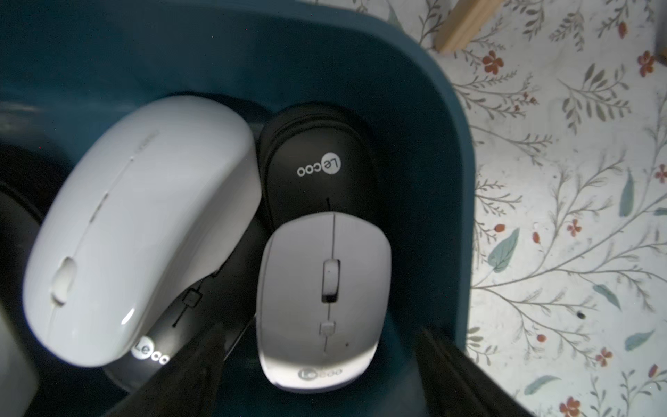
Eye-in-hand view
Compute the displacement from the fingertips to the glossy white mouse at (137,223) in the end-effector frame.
6.3 cm left / 4.7 cm up / 0.5 cm forward
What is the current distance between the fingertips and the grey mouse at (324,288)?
~2.0 cm
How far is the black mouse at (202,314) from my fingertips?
~5.6 cm
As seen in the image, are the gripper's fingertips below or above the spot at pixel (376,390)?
above
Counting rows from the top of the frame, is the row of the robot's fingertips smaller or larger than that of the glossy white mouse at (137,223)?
larger
